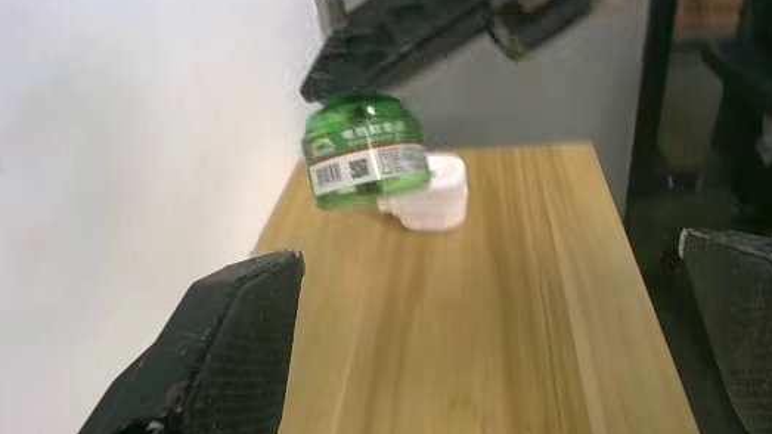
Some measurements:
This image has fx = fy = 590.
(1) need width of the green liquid bottle located at (363, 142)
Report lengths in millimetres. Tell me briefly.
Solution: Something like 40 mm.
(2) Say which is nearer to the lens: the white cap located at (436, 208) or the green liquid bottle located at (363, 142). Answer in a sentence.
Solution: Pretty sure it's the green liquid bottle.
